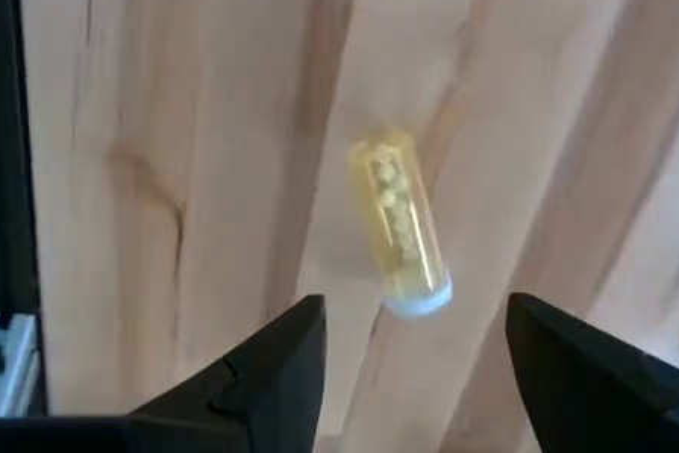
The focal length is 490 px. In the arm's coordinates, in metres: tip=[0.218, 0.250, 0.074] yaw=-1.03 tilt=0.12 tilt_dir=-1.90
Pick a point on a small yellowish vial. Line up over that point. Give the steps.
Small yellowish vial: at (399, 224)
Spot straight below the gripper: (391, 185)
Offset right in the image ≈ 0.003 m
Offset up in the image ≈ -0.016 m
Image right, in the arm's axes = (cos(yaw), sin(yaw)) = (cos(-1.03), sin(-1.03)) = (0.515, -0.857)
Image up, in the arm's axes = (-sin(yaw), cos(yaw)) = (0.857, 0.515)
Move = offset right · image right + offset up · image up = 0.003 · (0.515, -0.857) + (-0.016) · (0.857, 0.515) = (-0.012, -0.011) m
New position = tip + move = (0.218, 0.250) + (-0.012, -0.011) = (0.206, 0.239) m
Distance to move = √((-0.012)² + (-0.011)²) = 0.016 m
Lined up before the move (within 0.02 m)? 0.016 < 0.02, so yes
